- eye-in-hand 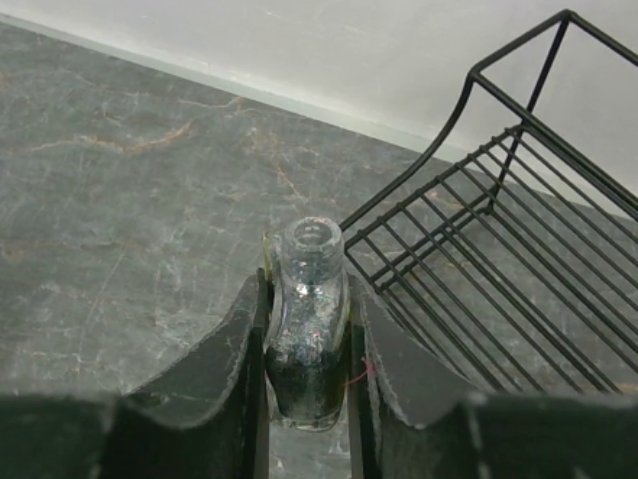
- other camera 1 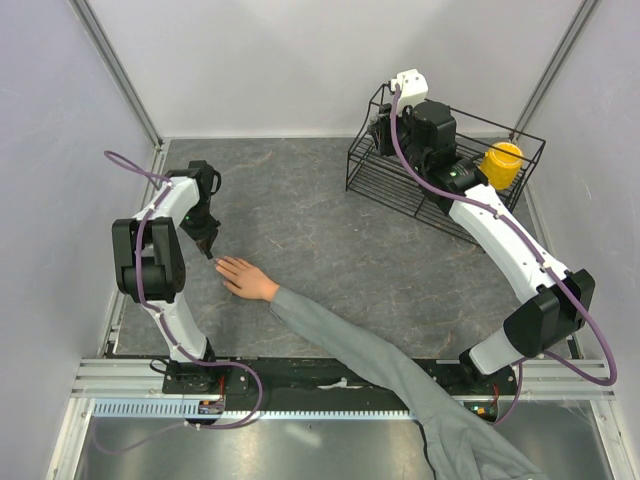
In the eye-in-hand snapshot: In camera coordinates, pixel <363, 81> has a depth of 0.582m.
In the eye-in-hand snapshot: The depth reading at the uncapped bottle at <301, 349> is 0.112m.
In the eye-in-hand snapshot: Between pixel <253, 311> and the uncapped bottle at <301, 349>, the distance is 0.015m.
